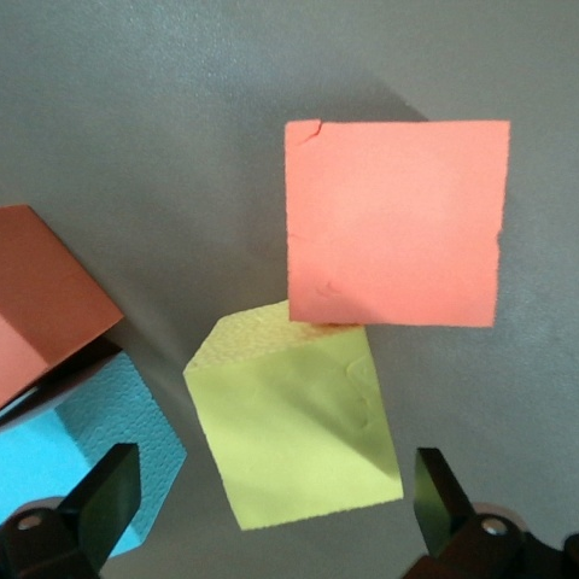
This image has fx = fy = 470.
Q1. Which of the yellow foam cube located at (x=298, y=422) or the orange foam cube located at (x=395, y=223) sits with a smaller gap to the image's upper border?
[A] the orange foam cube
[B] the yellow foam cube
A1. [A] the orange foam cube

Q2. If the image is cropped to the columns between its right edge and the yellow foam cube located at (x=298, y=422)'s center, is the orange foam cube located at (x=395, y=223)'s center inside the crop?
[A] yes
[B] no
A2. [A] yes

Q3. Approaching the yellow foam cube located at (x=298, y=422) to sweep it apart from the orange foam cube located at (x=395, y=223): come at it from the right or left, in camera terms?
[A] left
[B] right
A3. [B] right

